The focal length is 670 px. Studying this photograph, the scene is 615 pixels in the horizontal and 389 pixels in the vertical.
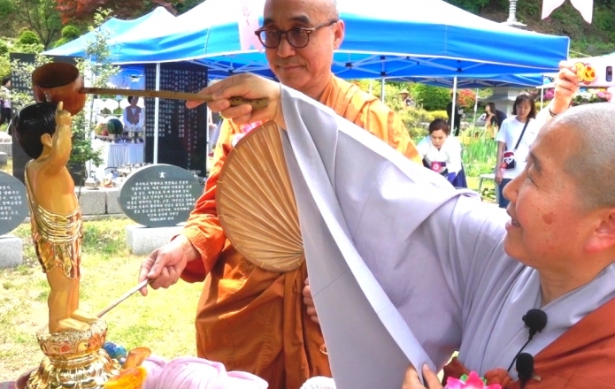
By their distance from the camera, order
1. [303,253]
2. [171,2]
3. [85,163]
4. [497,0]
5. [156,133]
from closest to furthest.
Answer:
[303,253] → [85,163] → [156,133] → [171,2] → [497,0]

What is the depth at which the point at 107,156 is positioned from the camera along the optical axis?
12.8 meters

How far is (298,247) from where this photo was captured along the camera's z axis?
77.9 inches

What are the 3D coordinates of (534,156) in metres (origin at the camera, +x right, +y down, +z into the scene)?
(0.43, -0.07, 1.25)

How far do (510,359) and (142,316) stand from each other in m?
4.41

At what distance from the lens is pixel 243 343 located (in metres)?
2.06

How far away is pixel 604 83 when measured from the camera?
2514 millimetres

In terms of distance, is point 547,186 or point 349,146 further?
point 349,146

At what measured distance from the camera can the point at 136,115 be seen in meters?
13.7

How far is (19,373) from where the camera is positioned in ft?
13.8

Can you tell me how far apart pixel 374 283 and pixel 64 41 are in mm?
21694

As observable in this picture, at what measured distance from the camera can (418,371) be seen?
1.45 m

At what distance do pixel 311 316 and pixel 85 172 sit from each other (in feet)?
25.7

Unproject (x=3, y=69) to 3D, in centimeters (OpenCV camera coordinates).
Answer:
(-739, -304, 1665)

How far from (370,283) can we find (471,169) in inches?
466

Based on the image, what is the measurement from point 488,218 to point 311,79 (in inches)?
31.2

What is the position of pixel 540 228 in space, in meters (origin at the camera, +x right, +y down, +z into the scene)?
(0.43, 0.06, 1.23)

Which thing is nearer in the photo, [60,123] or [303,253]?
[60,123]

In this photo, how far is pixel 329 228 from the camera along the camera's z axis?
4.80 feet

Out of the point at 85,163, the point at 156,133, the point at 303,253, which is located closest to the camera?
the point at 303,253

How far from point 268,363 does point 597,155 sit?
3.99 ft

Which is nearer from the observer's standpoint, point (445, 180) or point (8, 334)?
point (445, 180)

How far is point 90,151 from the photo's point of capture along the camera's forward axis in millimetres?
7987
